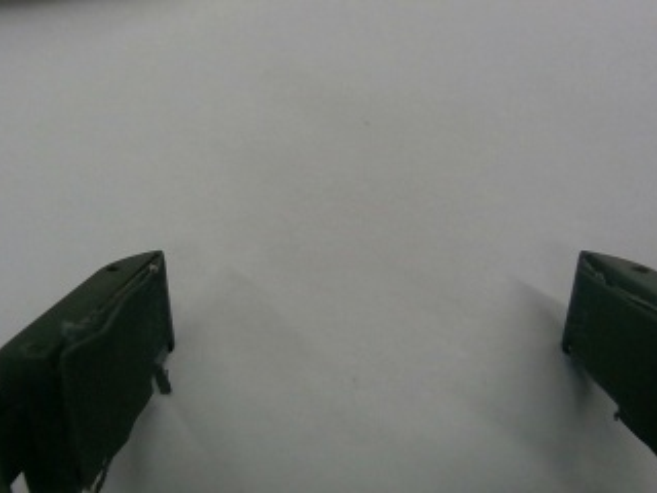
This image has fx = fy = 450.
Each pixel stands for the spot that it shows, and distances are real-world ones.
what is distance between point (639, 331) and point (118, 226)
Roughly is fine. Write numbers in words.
Four inches.

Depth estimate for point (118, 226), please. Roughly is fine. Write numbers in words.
Four inches.

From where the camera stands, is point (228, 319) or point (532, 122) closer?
Point (228, 319).

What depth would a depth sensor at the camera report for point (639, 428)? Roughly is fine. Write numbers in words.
Three inches.

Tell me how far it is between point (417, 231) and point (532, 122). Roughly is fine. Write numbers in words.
Two inches.

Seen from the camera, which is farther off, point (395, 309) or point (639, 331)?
Point (395, 309).

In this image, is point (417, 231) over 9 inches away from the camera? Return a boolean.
False

